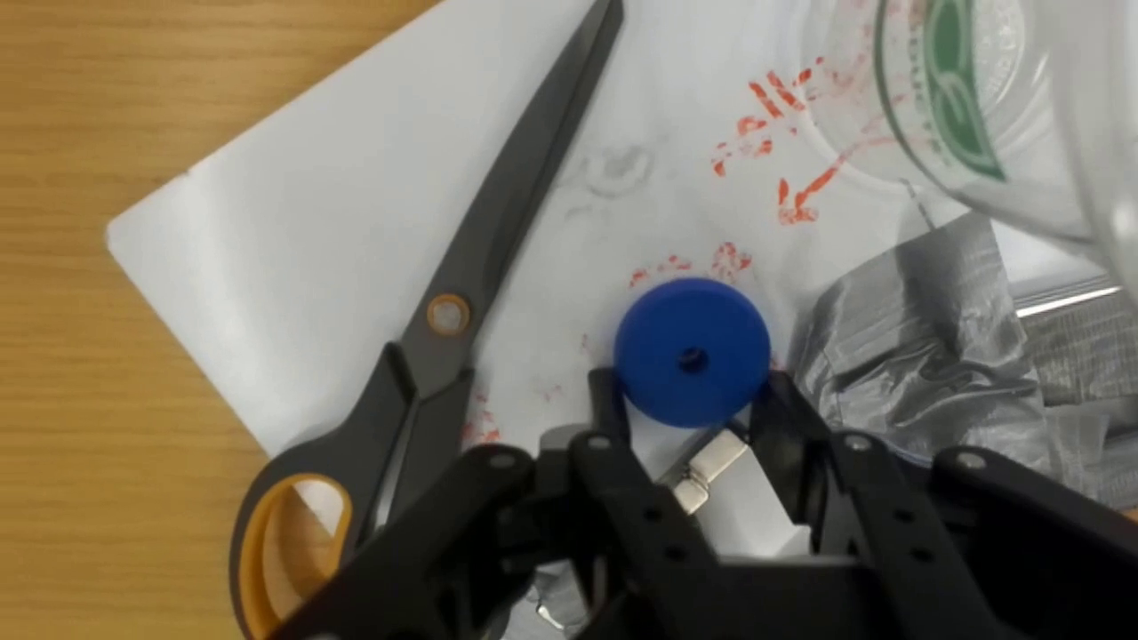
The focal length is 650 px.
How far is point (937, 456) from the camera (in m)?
0.121
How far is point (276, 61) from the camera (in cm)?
15.5
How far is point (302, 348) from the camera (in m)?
0.168
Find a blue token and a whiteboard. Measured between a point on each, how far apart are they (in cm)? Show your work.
Blue token: pixel (691, 320), depth ≈ 15.3 cm
Whiteboard: pixel (268, 231), depth ≈ 16.0 cm
Gap across the image ≈ 10.5 cm
Depth gap = 16.0 − 15.3 = 0.7 cm
Total distance = √(gap across the image² + depth gap²) = √(10.5² + 0.7²) = 10.5 cm
